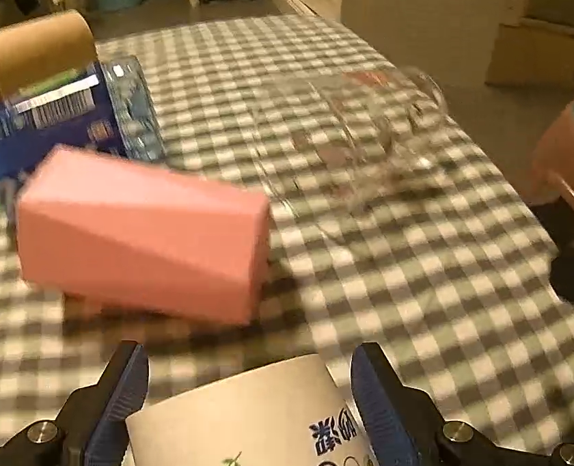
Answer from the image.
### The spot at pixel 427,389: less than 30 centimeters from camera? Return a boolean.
true

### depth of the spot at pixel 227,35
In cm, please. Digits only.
39.3

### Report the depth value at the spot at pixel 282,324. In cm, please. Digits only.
17.3

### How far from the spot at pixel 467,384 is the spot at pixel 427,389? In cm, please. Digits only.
1.8

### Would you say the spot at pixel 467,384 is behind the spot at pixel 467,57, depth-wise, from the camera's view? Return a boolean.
false

